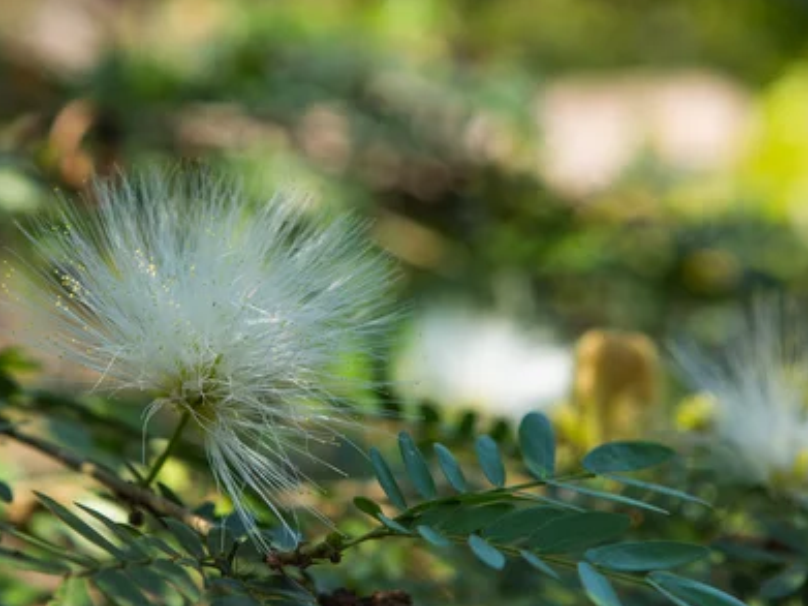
Is distance camera to the yellow bud smaller than 20 cm?
no
Is distance camera to the powder puff flower seen at (213, 313) smaller than 60 cm?
yes
Is distance camera to the spot at (740, 491) smaller than 20 cm?
no
Is distance camera to the spot at (153, 224) smaller than 10 cm?
no
Is distance camera to the spot at (265, 334) smaller than 20 cm?
no
